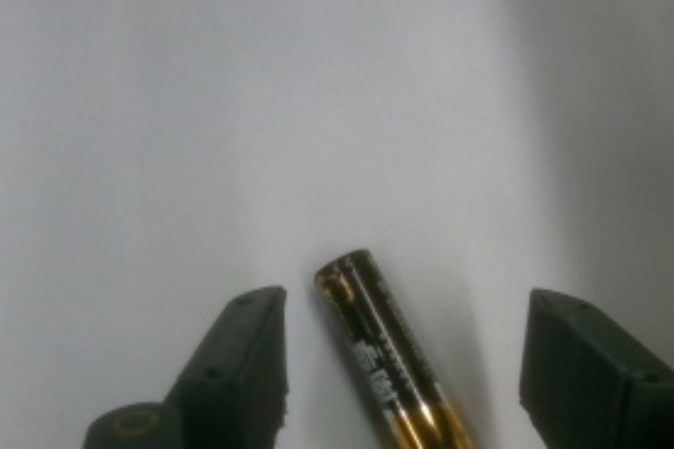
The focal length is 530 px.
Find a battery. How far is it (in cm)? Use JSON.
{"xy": [393, 359], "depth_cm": 10.9}
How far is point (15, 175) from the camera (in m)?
0.13
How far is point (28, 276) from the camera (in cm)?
12.2
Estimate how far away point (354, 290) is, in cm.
11.3
